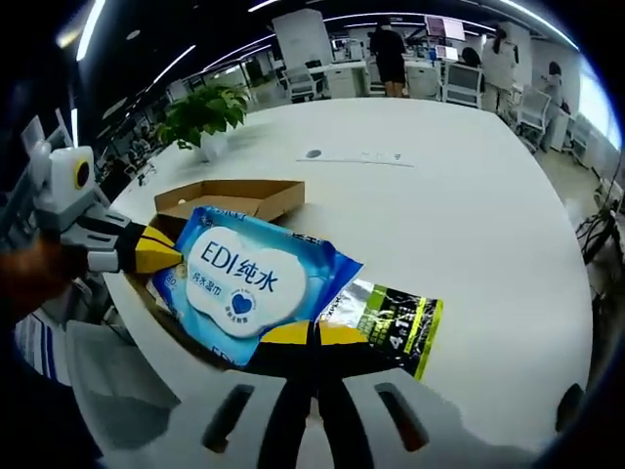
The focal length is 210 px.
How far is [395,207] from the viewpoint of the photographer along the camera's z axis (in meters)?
0.33

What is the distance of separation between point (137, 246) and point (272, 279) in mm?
125

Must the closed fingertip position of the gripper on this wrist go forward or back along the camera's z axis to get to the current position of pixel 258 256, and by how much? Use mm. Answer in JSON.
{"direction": "forward", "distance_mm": 19}

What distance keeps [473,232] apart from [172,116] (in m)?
0.85

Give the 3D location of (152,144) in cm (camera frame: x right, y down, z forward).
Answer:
(-495.9, -268.3, 448.4)

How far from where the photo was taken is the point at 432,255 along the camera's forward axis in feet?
0.83

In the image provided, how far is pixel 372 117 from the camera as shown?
61.0cm

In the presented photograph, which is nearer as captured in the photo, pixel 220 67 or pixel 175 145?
pixel 175 145

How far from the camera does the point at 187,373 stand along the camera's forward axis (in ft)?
0.69

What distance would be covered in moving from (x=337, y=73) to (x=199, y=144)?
2740 mm

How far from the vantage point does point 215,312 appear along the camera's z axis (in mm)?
130

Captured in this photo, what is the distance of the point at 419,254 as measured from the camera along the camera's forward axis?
0.26 metres

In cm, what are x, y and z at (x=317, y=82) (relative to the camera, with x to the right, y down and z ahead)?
(7.1, -232.9, 262.0)

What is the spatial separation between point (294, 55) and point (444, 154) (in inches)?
220.00

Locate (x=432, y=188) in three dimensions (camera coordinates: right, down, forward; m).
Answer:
(0.223, -0.081, 0.335)

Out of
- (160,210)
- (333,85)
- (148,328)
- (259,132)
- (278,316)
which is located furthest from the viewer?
(333,85)

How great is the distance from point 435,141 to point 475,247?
0.35 metres

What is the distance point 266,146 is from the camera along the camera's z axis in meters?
0.64

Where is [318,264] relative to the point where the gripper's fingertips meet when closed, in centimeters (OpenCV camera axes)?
(-0.8, -3.3, 0.7)

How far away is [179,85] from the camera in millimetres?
4304

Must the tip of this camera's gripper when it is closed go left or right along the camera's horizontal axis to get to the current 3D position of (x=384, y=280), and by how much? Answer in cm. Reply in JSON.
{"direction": "right", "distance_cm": 8.0}

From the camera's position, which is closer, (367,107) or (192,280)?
(192,280)

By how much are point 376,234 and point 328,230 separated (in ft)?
0.25

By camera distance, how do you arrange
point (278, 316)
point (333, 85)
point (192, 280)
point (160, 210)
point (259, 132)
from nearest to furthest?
point (278, 316)
point (192, 280)
point (160, 210)
point (259, 132)
point (333, 85)

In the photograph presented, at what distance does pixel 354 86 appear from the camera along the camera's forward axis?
2.42 metres

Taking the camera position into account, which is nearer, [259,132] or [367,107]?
[367,107]

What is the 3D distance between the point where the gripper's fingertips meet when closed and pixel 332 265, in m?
0.03
